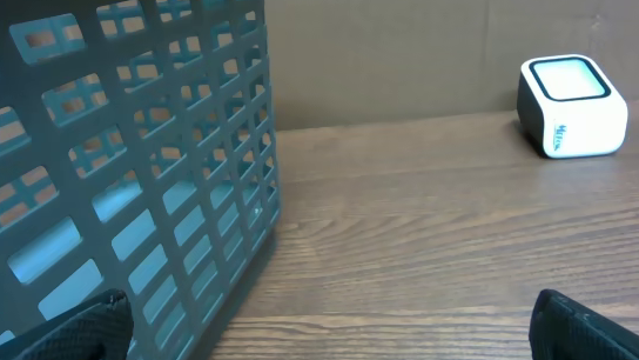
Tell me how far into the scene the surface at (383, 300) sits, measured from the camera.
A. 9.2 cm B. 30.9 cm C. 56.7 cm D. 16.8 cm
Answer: B
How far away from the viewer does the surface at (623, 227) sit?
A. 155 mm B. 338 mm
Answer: B
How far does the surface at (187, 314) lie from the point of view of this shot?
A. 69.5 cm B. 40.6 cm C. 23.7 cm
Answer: C
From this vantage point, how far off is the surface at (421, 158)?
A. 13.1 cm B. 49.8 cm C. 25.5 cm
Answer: B
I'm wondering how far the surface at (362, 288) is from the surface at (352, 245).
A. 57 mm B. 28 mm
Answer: A
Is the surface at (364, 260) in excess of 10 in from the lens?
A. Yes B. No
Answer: A
